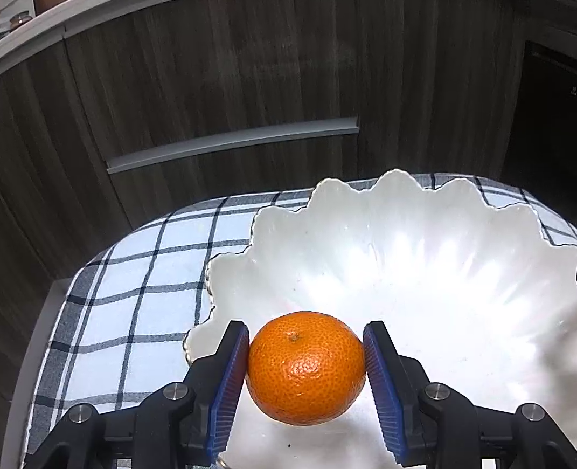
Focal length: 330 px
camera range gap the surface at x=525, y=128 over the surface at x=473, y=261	35.0 cm
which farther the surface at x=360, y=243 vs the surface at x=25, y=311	the surface at x=25, y=311
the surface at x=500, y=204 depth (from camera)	32.6 cm
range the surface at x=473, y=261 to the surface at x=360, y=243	10.2 cm
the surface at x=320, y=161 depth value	73.6 cm
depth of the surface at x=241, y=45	55.6 cm
